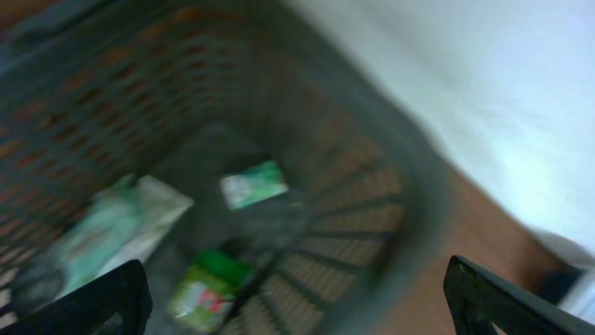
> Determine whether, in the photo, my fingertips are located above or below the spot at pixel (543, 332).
Above.
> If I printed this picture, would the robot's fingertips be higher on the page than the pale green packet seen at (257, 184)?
No.
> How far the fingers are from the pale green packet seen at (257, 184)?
Approximately 327 millimeters.
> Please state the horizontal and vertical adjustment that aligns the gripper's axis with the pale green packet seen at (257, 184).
Left by 56 millimeters, down by 132 millimeters.
